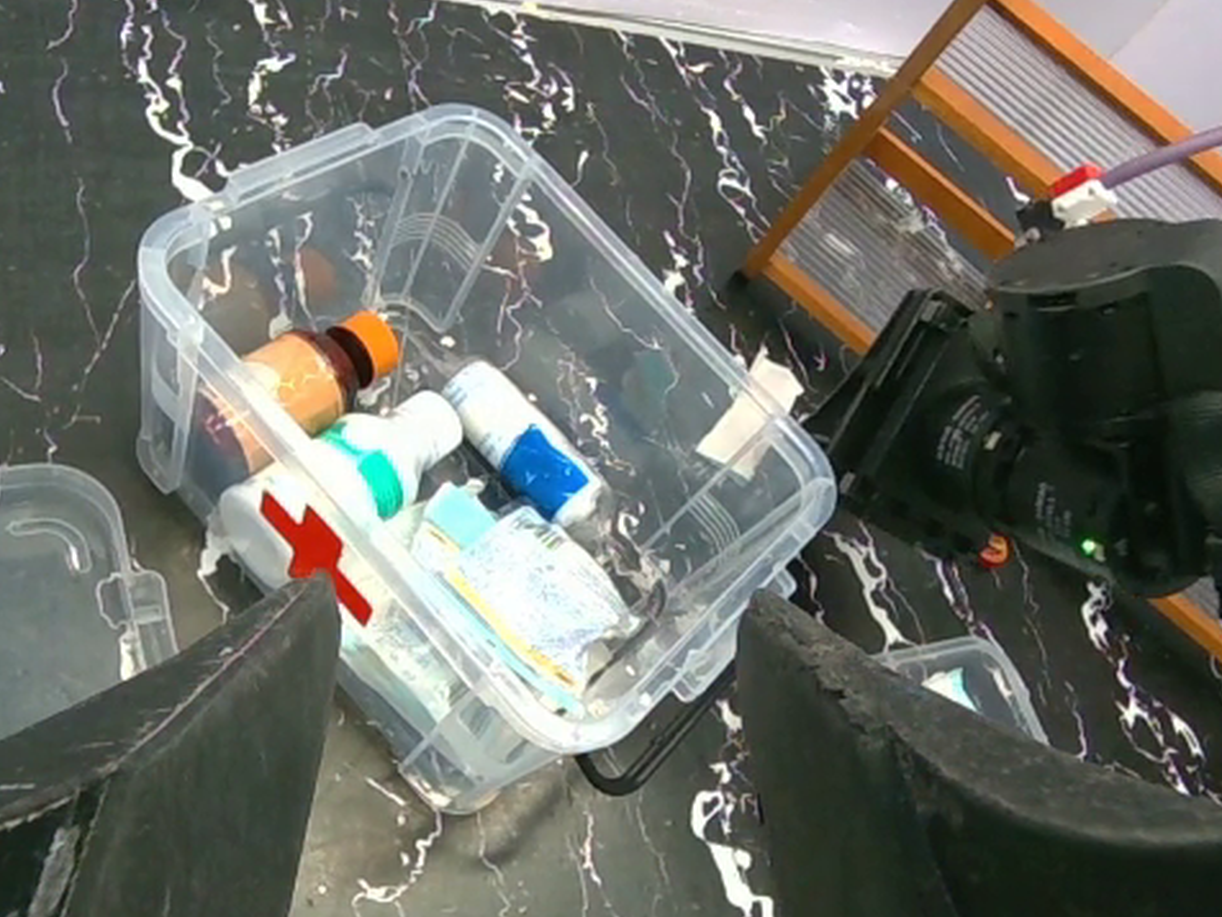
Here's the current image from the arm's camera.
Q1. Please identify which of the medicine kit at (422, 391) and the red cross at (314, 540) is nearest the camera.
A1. The red cross is nearer the lens.

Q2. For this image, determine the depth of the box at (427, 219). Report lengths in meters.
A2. Estimated at 0.429 meters.

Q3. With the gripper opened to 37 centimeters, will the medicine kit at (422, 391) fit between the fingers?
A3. yes

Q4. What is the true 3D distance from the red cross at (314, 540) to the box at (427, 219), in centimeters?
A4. I get 16.3 centimeters.

